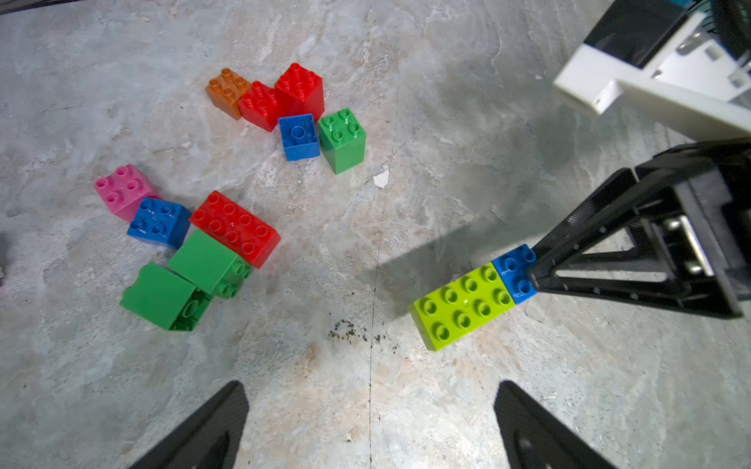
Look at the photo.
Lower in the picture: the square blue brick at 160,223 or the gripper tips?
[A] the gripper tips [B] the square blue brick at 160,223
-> A
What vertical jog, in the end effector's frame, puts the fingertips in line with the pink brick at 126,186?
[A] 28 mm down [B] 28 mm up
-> B
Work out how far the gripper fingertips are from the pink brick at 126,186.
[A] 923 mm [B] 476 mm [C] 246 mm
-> C
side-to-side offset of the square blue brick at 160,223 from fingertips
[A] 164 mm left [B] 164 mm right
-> A
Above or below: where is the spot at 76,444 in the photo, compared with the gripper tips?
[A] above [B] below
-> B
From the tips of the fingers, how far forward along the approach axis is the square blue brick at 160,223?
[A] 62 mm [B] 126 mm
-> B
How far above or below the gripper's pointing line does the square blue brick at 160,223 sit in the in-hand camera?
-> 5 mm up
